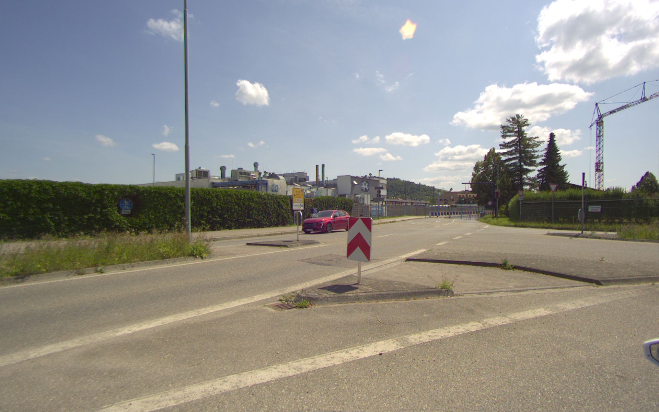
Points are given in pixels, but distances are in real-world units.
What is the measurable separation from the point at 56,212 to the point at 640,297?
62.5 ft

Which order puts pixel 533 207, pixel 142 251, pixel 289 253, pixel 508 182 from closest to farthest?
pixel 142 251 < pixel 289 253 < pixel 533 207 < pixel 508 182

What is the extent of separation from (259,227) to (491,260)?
53.6ft

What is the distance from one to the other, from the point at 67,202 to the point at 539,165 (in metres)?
67.9

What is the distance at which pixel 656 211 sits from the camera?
22.2 m

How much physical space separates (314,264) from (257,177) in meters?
48.9

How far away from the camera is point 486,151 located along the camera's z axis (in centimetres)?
6415

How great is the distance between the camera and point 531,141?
213 feet

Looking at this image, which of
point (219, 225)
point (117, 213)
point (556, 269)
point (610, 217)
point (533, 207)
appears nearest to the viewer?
point (556, 269)

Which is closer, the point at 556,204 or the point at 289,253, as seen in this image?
the point at 289,253

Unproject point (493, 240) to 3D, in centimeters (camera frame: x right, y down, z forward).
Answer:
(664, 129, 1391)

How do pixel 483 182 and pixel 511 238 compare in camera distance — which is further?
pixel 483 182

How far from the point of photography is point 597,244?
1244 cm

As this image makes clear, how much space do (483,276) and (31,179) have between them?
1696cm

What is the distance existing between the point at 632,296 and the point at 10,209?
19.1m

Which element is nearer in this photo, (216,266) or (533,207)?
(216,266)

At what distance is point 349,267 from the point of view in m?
8.13

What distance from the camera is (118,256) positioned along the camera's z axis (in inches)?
310

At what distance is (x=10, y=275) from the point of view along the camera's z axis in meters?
6.25

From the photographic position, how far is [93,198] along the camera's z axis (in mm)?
15441

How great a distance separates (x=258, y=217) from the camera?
2390 centimetres

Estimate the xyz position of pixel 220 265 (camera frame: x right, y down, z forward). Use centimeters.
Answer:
(-266, 131, 809)

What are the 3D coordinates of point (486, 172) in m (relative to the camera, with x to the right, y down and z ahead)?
(28.56, -6.36, 62.68)
